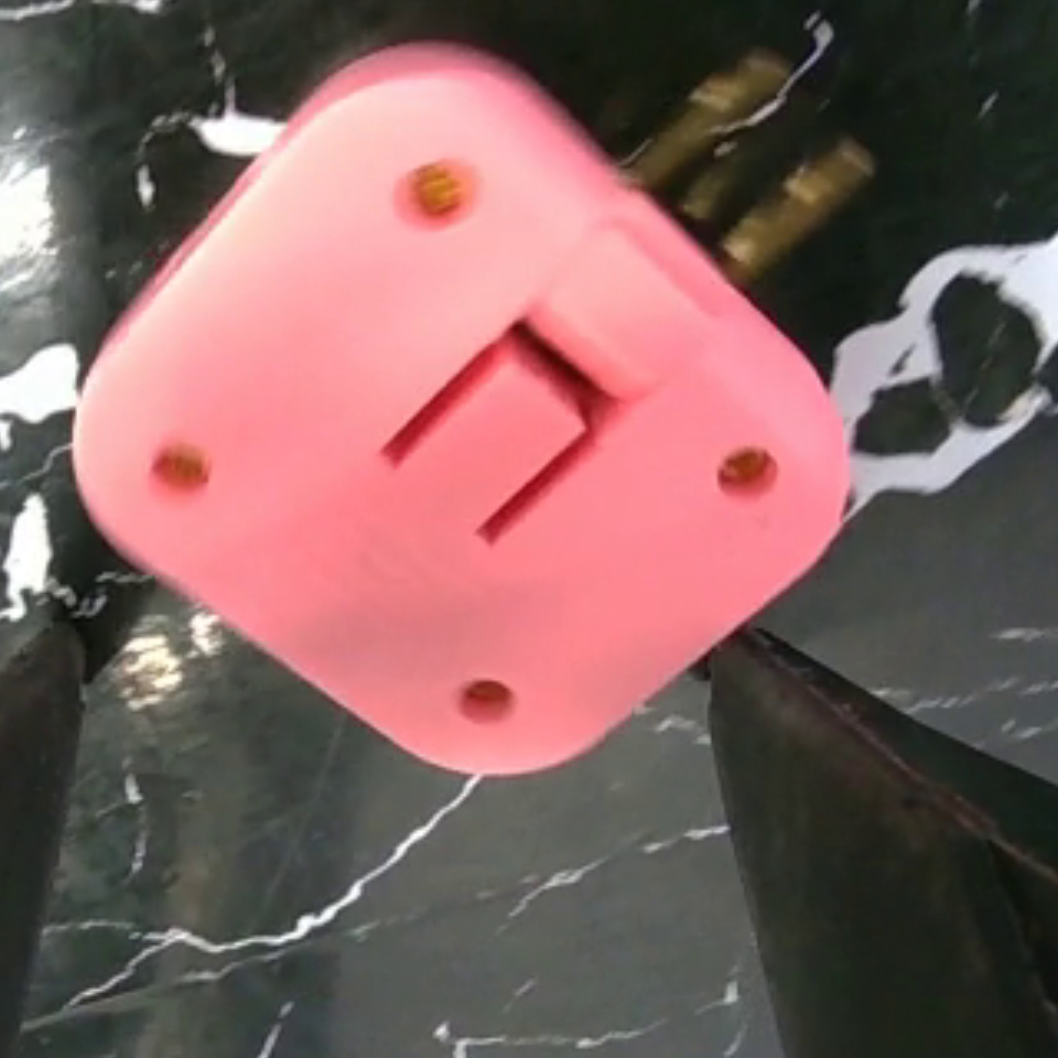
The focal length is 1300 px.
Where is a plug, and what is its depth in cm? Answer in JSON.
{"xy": [461, 451], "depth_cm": 12.0}
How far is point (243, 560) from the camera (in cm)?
12.6
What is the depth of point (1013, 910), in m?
0.075
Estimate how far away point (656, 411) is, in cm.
11.7
